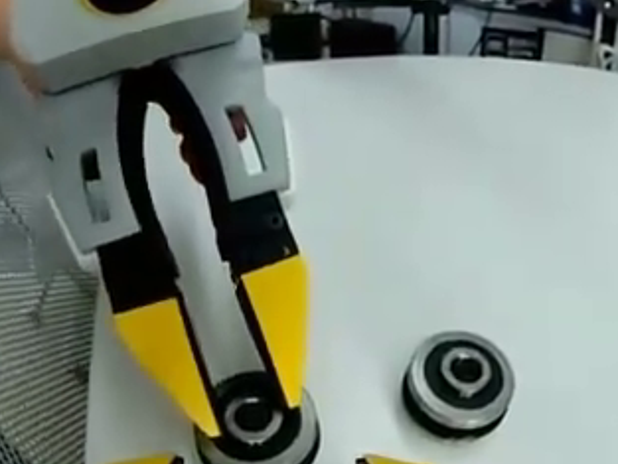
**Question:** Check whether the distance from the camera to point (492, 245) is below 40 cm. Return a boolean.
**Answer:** True

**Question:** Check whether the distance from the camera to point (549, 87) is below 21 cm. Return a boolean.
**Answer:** False

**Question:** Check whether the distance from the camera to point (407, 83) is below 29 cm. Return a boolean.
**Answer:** False

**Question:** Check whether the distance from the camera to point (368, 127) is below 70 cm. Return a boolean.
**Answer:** True

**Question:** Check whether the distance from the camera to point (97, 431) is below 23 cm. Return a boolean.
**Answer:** True

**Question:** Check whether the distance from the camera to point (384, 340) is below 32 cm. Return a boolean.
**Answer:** True

